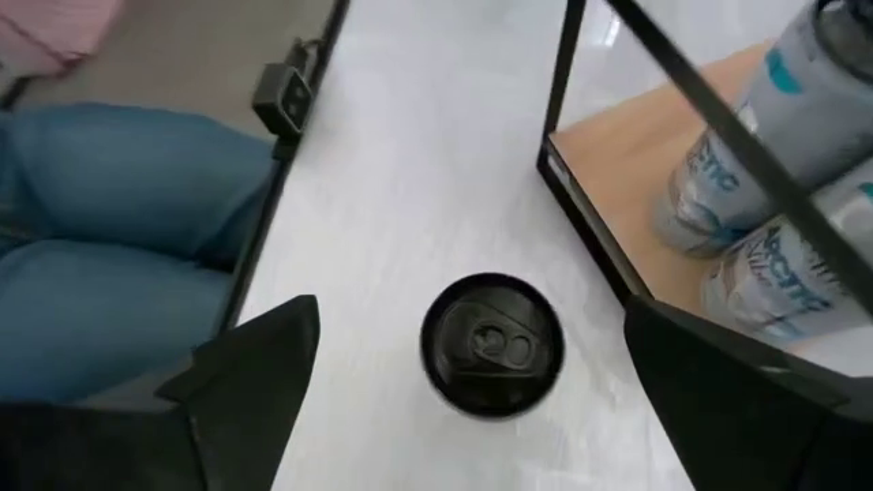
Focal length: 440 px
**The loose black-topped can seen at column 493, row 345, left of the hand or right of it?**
right

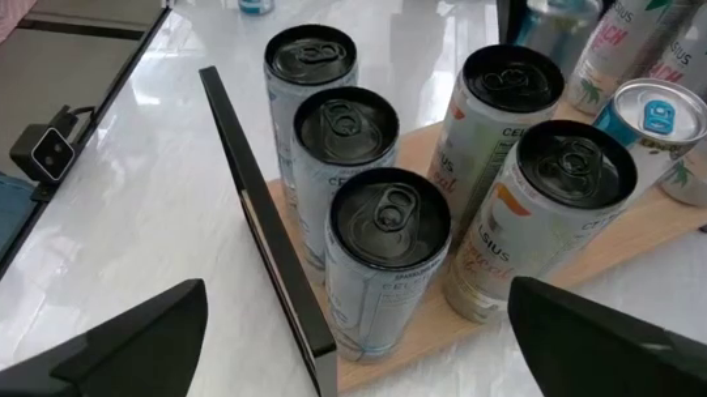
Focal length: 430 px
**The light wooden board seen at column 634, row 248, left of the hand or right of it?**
right

